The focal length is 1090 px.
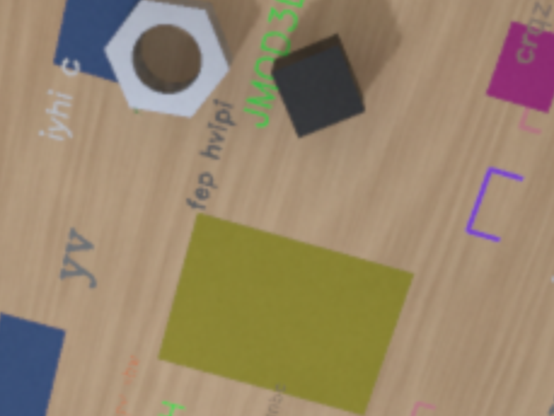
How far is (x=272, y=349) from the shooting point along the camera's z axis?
0.44m

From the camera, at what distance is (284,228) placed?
42.7 centimetres

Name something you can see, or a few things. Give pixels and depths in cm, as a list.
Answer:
- nut [148, 83]: 39.6 cm
- cube [318, 85]: 38.2 cm

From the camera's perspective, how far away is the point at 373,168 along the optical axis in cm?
41.7

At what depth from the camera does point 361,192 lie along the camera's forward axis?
421 mm

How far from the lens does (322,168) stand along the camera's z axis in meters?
0.42

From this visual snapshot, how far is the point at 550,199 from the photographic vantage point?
41.8cm

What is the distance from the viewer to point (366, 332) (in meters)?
0.44
